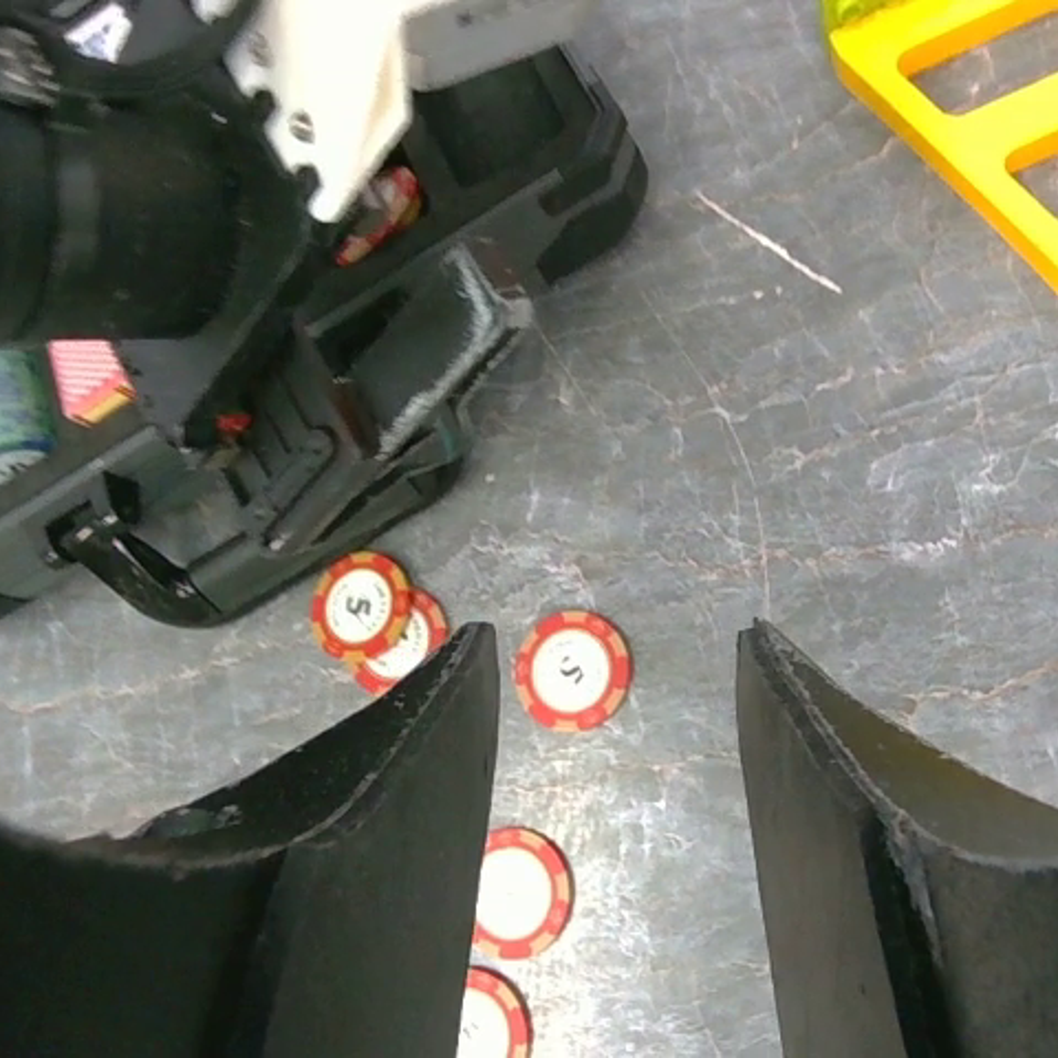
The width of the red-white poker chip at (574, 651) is 4.0 centimeters.
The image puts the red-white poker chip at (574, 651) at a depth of 31.6 centimeters.
